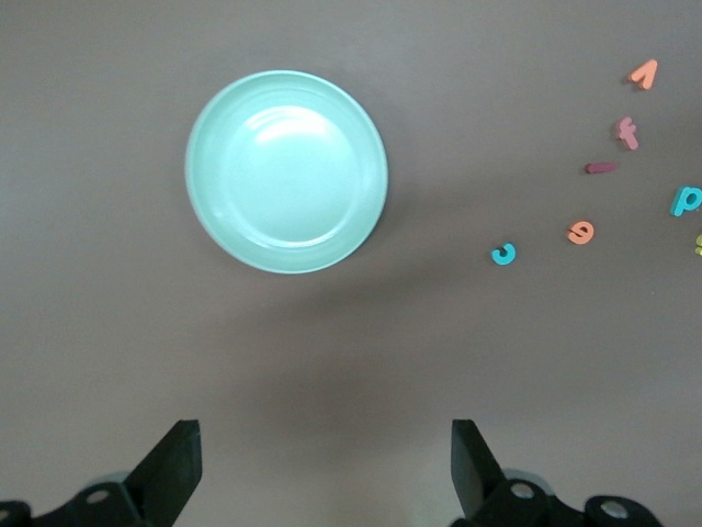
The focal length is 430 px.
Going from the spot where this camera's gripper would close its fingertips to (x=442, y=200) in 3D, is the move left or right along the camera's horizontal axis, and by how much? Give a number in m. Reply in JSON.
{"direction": "right", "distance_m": 0.104}

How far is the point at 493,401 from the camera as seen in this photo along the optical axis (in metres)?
0.525

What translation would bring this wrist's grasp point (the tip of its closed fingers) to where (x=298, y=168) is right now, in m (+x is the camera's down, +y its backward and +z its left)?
(-0.164, -0.268, 0.046)

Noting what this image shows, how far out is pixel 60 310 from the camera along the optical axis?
1.592 ft

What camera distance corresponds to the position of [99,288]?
0.477 metres

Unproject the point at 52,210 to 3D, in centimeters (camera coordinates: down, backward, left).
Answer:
(-6.2, -45.1, 32.3)

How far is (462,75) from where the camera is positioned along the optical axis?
41.4 centimetres

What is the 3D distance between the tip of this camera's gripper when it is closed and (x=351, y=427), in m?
0.397

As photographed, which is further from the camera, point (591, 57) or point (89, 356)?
point (89, 356)

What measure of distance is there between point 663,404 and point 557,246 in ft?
0.861

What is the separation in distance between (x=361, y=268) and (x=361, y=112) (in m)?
0.164

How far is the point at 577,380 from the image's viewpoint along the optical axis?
0.518 m

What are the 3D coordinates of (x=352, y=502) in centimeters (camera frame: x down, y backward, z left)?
(31.7, -57.2, 0.2)

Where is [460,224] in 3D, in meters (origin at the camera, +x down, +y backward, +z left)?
(-0.047, -0.458, -0.114)

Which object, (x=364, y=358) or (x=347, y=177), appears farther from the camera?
(x=364, y=358)

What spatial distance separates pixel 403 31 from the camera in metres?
0.402

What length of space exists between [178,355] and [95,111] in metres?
0.277

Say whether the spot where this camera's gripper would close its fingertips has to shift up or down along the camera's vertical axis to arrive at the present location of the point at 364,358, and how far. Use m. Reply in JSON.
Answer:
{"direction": "down", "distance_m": 0.045}

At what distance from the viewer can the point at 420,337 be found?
19.63 inches

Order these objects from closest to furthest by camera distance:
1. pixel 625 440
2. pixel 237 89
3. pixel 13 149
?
pixel 237 89, pixel 13 149, pixel 625 440

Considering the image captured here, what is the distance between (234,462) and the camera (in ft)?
1.808

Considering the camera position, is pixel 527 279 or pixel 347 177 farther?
pixel 527 279

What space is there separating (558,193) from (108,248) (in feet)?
1.612

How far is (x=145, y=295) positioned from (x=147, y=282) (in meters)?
0.016

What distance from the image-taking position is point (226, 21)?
1.307 feet

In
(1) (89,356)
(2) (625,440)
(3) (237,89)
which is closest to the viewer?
(3) (237,89)

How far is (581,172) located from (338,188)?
25.6 cm
